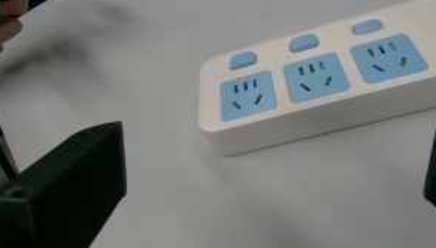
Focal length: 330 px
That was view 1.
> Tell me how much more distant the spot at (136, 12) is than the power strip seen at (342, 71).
211 mm
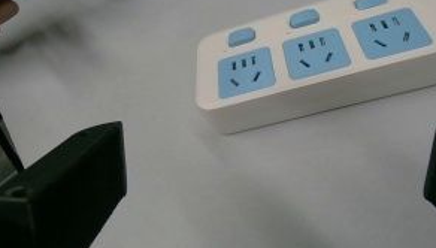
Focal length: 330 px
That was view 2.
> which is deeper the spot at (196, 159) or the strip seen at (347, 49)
The spot at (196, 159)
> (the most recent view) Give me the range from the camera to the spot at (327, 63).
175 mm
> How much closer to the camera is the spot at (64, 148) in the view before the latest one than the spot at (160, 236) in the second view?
107 mm
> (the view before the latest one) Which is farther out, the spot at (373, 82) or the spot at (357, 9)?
The spot at (357, 9)
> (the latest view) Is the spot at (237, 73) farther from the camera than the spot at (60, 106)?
Nope
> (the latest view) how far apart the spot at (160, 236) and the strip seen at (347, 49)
148 mm
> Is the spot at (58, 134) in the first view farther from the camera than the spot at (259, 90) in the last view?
Yep
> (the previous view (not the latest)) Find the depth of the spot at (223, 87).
212 mm
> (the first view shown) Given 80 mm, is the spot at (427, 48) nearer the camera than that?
Nope
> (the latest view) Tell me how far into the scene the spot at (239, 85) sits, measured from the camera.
190 mm
